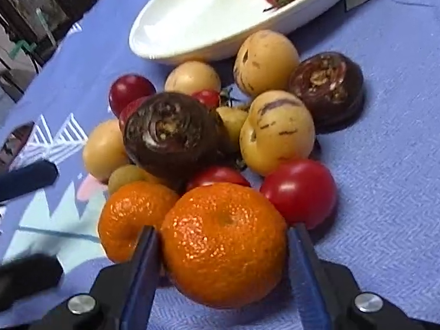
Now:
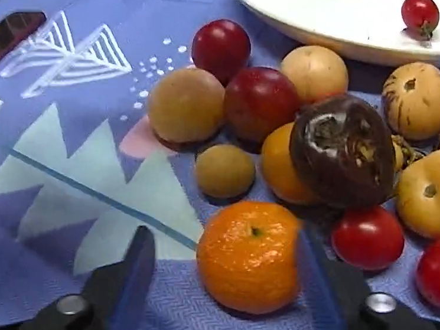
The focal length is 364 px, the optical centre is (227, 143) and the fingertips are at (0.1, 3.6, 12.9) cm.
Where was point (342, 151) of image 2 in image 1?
[153, 134]
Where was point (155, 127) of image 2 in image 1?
[93, 174]
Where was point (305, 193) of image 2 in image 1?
[155, 178]
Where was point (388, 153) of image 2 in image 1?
[204, 120]
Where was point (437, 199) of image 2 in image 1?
[257, 139]
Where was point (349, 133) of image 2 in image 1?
[154, 118]
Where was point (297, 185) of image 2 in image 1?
[154, 174]
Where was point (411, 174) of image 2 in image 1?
[244, 128]
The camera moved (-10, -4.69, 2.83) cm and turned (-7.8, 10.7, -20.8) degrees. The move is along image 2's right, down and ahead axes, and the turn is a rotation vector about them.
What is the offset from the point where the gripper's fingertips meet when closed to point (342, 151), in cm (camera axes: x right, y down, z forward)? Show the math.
Match in image 1: (153, 134)
Lens distortion: small
With the camera's turn undone = (153, 134) rotated by (7.8, -10.7, 20.8) degrees = (96, 42)
Shift in x = 96 − 342 = -246 px
Pixels from centre = 96 − 227 = -131 px
Depth = (focal length × move right − pixels from centre × move ahead) ÷ shift = (364 × (-10) − (-131) × 2.83) ÷ (-246) = (-3640 − (-370.73)) ÷ (-246) = -3269.27 ÷ (-246) = 13.3 cm
Right of the camera ≈ 4.4 cm
Down from the camera ≈ 0.3 cm
Offset = (right, down, depth) − fingertips = (4.4, 0.3, 13.3) − (0.1, 3.6, 12.9) = (4.3, -3.3, 0.4) cm
Would the fingertips close on that exact spot? no
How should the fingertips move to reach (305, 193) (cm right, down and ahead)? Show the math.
Match in image 1: (155, 178)
Lens distortion: small
With the camera's turn undone = (155, 178) rotated by (7.8, -10.7, 20.8) degrees = (83, 88)
Shift in x = 83 − 305 = -222 px
Pixels from centre = 83 − 227 = -144 px
Depth = (focal length × move right − pixels from centre × move ahead) ÷ shift = (364 × (-10) − (-144) × 2.83) ÷ (-222) = (-3640 − (-407.52)) ÷ (-222) = -3232.48 ÷ (-222) = 14.6 cm
Right of the camera = (x − centre x) × depth ÷ focal length = (305 − 227) × 14.6 ÷ 364 = 3.1 cm
Down from the camera = (y − centre y) × depth ÷ focal length = (193 − 143) × 14.6 ÷ 364 = 2.0 cm
Offset = (right, down, depth) − fingertips = (3.1, 2.0, 14.6) − (0.1, 3.6, 12.9) = (3.0, -1.6, 1.7) cm
Would the fingertips close on that exact spot? no
